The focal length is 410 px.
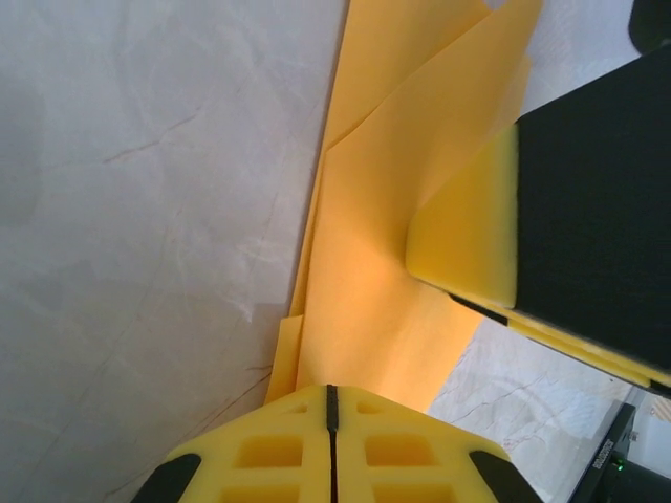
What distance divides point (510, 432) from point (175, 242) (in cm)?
20.1

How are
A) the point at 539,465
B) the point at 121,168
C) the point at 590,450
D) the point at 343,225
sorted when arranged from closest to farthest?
the point at 121,168 → the point at 343,225 → the point at 539,465 → the point at 590,450

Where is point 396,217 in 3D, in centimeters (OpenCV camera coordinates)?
(1.8, -1.0, 11.1)

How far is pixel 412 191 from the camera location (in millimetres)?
114

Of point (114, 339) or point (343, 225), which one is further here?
point (343, 225)

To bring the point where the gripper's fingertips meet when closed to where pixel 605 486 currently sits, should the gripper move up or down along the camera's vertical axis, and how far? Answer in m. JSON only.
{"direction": "down", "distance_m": 0.173}

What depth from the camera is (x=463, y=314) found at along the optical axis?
147 millimetres

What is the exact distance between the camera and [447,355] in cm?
14.4

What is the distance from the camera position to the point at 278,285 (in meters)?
0.09

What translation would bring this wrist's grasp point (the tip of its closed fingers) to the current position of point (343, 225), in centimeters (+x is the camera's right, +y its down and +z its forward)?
(0.2, -4.2, 0.5)

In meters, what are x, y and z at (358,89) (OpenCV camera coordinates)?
(0.007, -0.037, 0.094)

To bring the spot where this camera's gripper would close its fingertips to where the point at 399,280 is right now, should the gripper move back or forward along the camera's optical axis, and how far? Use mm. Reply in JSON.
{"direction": "forward", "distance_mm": 24}

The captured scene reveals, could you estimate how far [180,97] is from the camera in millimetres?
68

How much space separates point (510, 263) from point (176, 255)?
60 mm

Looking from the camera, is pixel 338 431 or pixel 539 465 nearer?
pixel 338 431

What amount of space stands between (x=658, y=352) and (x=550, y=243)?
2.2 centimetres

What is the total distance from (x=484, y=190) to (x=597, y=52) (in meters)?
0.17

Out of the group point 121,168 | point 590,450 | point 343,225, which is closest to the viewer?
point 121,168

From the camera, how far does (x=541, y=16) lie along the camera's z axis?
0.15 metres

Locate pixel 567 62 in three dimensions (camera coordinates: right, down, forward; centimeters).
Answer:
(10.2, -8.2, 17.5)

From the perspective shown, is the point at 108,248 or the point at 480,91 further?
the point at 480,91

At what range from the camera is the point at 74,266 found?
0.201 ft

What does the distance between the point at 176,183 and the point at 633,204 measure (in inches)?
2.92

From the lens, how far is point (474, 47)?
0.402ft

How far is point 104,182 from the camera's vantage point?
6.2 centimetres

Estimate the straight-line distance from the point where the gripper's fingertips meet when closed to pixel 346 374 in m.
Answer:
0.02

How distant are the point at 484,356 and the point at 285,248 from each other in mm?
117
